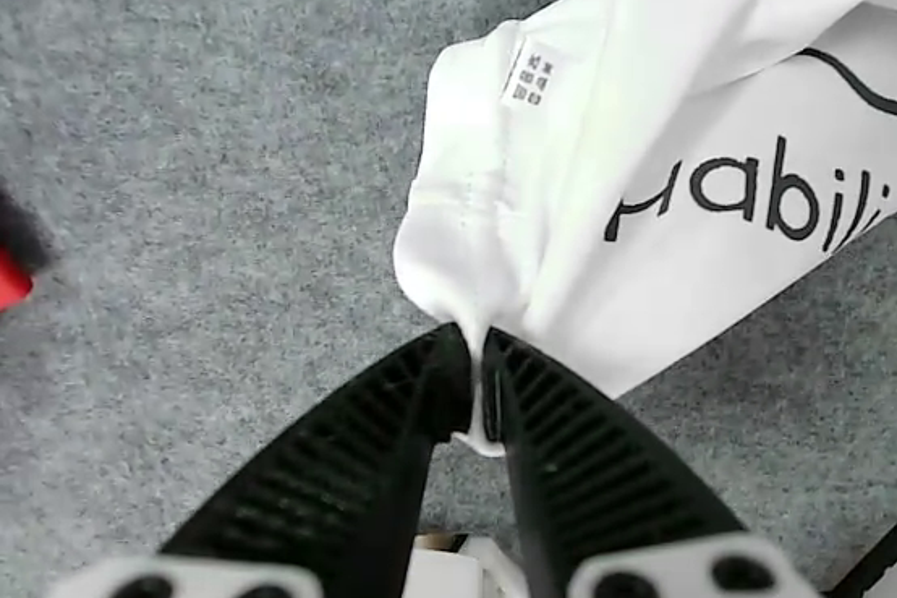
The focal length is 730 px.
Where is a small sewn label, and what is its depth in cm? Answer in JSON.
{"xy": [535, 70], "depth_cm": 16.8}
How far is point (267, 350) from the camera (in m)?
0.250
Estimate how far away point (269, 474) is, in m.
0.091
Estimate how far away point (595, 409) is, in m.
0.106
